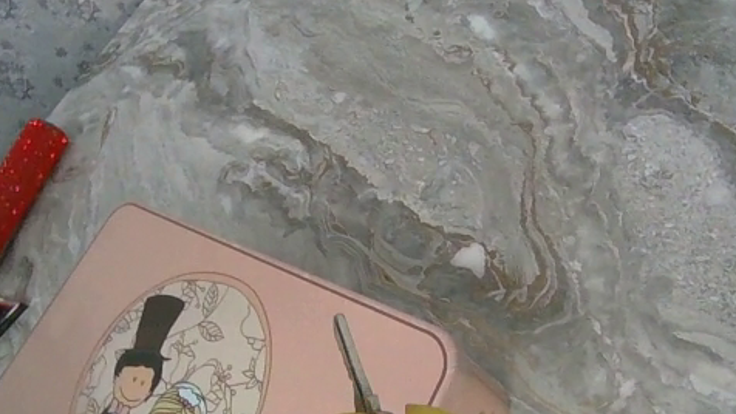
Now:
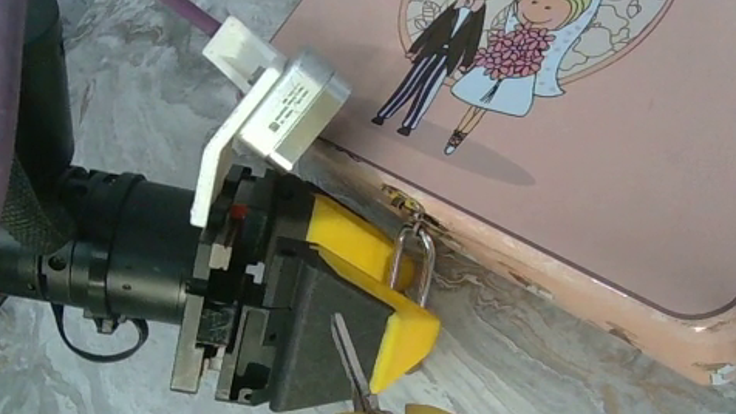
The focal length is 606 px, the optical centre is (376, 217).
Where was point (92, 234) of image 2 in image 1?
moved
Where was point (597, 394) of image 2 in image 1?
out of view
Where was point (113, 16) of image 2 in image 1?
[136, 47]
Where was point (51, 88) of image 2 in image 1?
moved
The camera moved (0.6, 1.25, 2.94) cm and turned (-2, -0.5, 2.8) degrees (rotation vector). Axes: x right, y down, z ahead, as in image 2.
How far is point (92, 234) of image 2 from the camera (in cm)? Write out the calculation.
Match in image 1: it moved, so can't triangulate
Depth ≈ 22.0 cm
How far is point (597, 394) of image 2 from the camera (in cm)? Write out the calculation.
Match in image 1: out of view, so can't triangulate
Depth ≈ 24.5 cm
